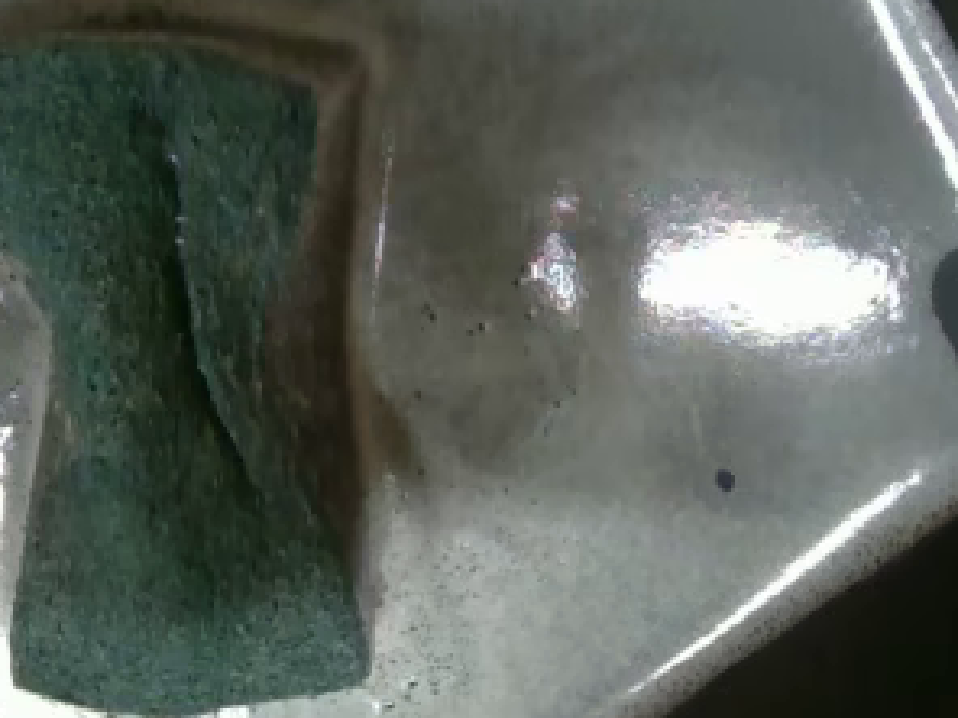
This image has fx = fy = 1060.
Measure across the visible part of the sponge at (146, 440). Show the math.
True size ≈ 9.0 cm
Edge pixels: (110, 41), (171, 714)
Size in pixels = √((171 - 110)² + (714 - 41)²) = 676 px
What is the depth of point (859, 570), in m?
0.18
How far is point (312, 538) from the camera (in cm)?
15.2
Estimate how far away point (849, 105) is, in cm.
15.5
